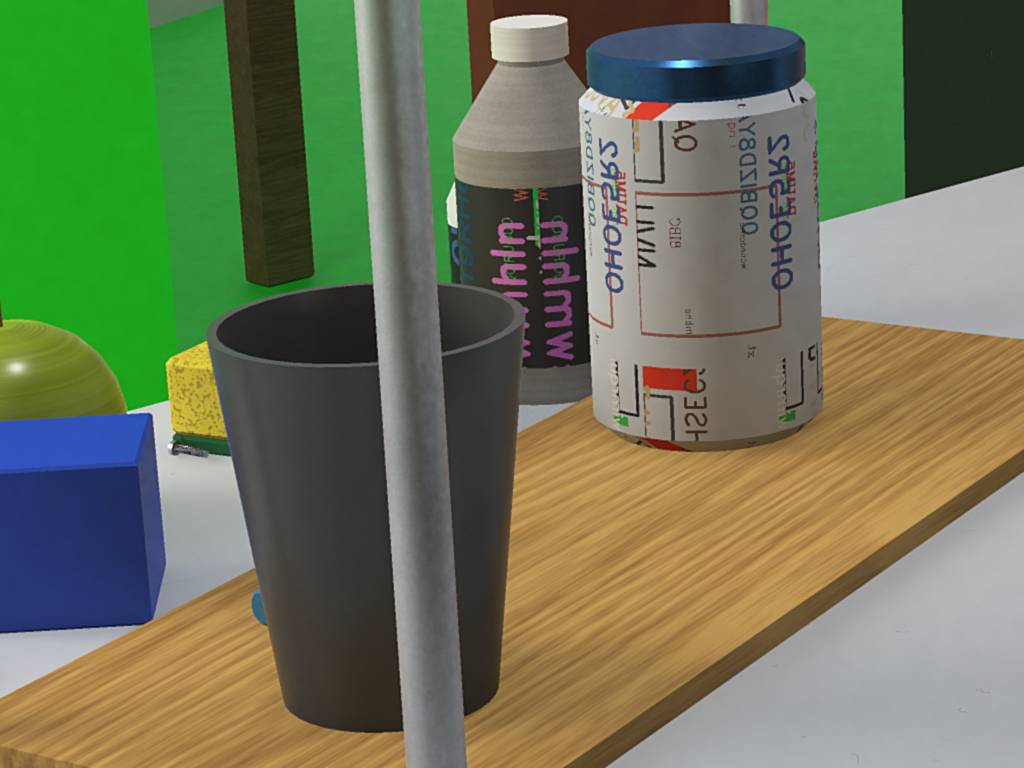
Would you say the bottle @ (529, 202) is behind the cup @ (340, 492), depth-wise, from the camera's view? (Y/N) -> Y
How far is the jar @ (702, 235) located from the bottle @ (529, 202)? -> 0.119 metres
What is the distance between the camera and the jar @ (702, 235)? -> 1.047 metres
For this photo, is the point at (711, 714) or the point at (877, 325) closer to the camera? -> The point at (711, 714)
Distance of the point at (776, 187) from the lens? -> 1.051 metres
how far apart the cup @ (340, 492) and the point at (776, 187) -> 0.290 metres
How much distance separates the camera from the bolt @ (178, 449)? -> 1.131 metres
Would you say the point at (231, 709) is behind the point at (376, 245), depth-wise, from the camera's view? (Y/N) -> Y
